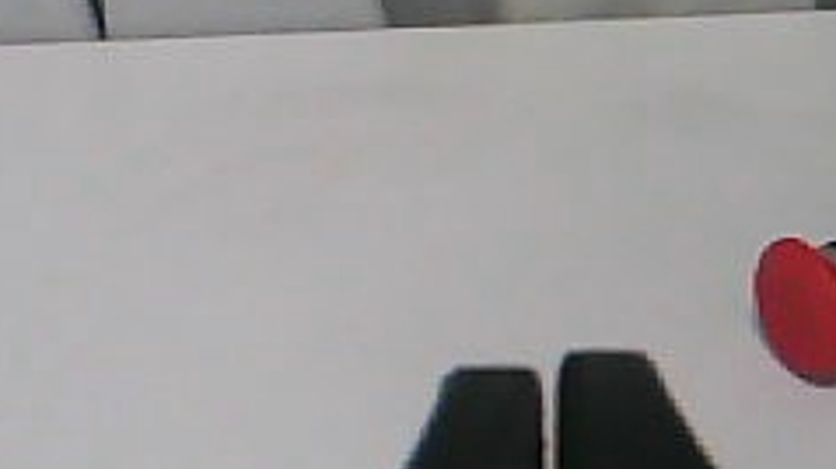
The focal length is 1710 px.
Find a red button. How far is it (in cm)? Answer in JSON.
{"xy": [806, 302], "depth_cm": 45.2}
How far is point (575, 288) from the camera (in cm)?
51.2
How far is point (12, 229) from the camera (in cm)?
57.0
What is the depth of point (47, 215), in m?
0.575
